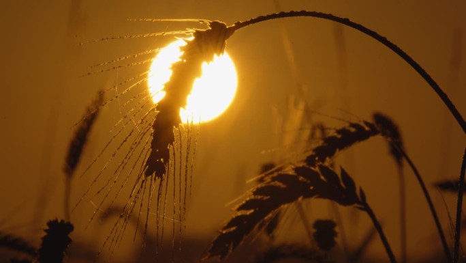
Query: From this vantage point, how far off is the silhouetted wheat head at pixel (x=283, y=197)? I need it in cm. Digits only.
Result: 46.8
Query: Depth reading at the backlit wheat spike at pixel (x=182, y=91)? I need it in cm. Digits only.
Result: 39.7
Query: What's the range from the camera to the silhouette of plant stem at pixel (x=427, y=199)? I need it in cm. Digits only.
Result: 55.6
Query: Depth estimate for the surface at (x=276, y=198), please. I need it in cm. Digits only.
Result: 46.7
